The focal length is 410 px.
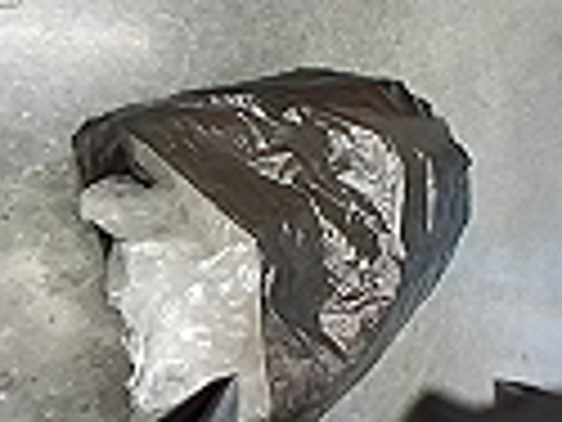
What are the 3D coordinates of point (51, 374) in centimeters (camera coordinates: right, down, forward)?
(-19.8, 14.2, 36.1)

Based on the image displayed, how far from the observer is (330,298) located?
26.8 cm

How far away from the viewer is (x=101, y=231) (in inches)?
14.90

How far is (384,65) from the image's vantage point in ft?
2.02

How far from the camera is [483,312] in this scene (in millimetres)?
800

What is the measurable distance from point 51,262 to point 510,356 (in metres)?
0.91

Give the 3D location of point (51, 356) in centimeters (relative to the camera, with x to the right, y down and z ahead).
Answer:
(-19.8, 12.7, 36.1)

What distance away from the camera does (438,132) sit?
338mm

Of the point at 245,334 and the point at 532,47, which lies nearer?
the point at 245,334

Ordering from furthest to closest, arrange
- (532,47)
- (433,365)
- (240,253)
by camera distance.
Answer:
(532,47)
(433,365)
(240,253)

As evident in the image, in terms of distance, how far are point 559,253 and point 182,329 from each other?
109.7 cm

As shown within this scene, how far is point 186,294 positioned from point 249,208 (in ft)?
0.20

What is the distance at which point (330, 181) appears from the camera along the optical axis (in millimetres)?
295

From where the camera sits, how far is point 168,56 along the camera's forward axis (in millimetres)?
424

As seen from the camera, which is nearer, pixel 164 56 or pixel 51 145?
pixel 51 145

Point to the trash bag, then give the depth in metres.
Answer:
[334, 213], 0.288 metres

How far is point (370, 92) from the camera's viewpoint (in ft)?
1.11

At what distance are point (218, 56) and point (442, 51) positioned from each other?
1.478 feet
